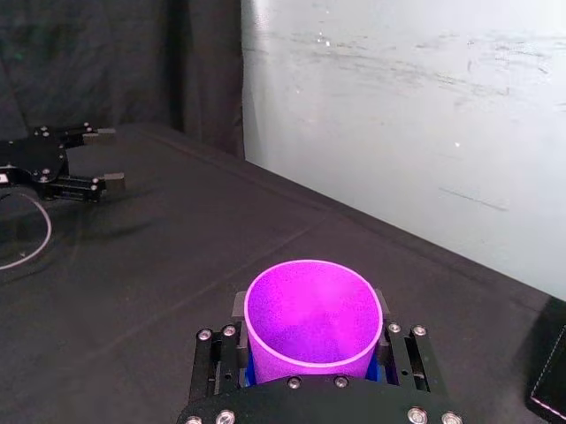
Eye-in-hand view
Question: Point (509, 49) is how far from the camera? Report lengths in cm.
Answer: About 51.0 centimetres.

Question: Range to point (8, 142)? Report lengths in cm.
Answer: The depth is 33.5 centimetres.

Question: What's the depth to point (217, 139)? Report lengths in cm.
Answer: Point (217, 139) sits about 94.5 centimetres away.

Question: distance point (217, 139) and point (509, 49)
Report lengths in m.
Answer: The distance is about 0.678 metres.

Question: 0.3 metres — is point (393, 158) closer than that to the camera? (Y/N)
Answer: N.

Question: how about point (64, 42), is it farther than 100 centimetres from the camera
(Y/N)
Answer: N.

